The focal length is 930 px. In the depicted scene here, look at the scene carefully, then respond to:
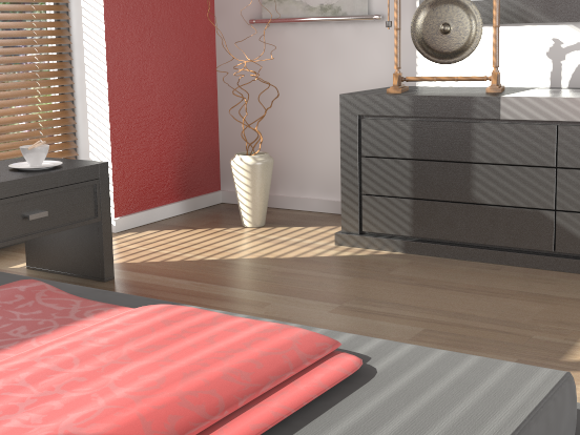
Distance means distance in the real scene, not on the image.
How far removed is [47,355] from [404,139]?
7.49 ft

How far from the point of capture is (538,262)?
3.34 meters

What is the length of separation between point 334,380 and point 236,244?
94.4 inches

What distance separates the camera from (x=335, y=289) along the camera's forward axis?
3135mm

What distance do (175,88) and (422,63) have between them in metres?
1.16

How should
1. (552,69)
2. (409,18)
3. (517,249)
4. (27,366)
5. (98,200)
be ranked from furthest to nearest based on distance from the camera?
(409,18)
(552,69)
(517,249)
(98,200)
(27,366)

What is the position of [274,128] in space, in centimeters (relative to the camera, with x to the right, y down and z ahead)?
(-7, -43, 451)

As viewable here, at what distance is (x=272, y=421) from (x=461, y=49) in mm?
2579

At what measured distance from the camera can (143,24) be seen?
163 inches

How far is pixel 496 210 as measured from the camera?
134 inches

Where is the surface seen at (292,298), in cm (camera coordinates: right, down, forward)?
(1, 26, 304)

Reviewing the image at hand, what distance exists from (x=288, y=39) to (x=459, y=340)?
7.16ft

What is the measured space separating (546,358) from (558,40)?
171 cm

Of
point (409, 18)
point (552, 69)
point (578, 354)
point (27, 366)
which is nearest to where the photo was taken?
point (27, 366)

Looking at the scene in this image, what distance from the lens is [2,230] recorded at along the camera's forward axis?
2.86m

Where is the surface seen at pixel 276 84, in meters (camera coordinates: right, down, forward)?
(-0.06, -0.64, 4.46)

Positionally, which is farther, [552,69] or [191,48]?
[191,48]

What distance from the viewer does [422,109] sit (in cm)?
348

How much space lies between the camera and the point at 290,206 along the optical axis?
4.52m

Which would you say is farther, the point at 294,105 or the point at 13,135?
the point at 294,105

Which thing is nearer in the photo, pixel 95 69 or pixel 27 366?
pixel 27 366

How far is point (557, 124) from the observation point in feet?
10.7

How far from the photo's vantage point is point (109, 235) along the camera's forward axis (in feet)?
10.7
